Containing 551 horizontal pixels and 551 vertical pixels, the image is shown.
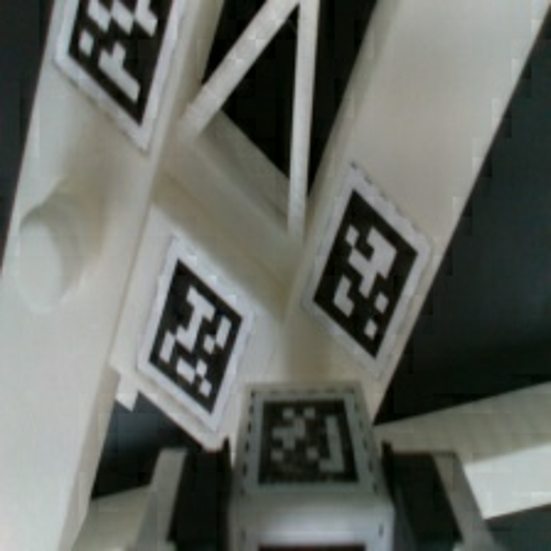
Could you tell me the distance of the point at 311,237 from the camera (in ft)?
0.343

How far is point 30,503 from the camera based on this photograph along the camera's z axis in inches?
4.67

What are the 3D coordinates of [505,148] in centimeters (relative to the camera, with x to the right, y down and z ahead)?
(11.1, -3.4, 19.2)

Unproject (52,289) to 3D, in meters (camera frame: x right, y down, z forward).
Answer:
(-0.052, 0.002, 0.089)

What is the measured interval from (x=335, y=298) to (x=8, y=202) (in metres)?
0.188

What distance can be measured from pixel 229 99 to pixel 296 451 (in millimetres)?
128

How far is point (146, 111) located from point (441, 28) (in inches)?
2.83

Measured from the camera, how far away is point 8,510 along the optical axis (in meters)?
0.119

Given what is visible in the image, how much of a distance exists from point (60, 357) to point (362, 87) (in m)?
0.092

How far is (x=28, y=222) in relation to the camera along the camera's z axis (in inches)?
3.41

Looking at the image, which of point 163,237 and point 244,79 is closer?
point 163,237

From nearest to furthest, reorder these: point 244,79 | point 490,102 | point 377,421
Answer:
point 490,102 → point 244,79 → point 377,421

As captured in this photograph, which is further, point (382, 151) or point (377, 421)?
point (377, 421)

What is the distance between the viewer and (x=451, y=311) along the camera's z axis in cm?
20.9

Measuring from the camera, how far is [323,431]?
8.3cm

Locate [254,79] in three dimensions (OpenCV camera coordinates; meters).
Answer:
(-0.012, -0.051, 0.184)

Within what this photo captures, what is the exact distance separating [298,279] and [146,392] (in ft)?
0.155

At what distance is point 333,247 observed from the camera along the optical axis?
102mm

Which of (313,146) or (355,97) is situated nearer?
(355,97)

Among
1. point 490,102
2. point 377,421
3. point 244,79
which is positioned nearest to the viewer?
point 490,102

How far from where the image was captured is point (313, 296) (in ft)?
0.343

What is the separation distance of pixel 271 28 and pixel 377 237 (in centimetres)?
4.1

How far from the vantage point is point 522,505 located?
0.194m
